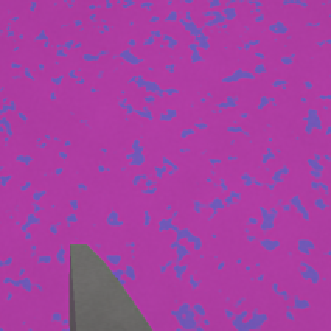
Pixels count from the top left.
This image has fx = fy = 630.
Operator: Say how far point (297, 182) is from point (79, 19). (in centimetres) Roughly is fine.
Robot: ~15 centimetres.
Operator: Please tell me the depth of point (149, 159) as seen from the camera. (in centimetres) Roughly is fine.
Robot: ~31 centimetres.
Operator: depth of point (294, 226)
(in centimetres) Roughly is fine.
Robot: ~29 centimetres.
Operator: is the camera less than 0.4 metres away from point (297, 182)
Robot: Yes.
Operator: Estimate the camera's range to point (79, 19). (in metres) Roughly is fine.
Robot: ~0.35 metres.
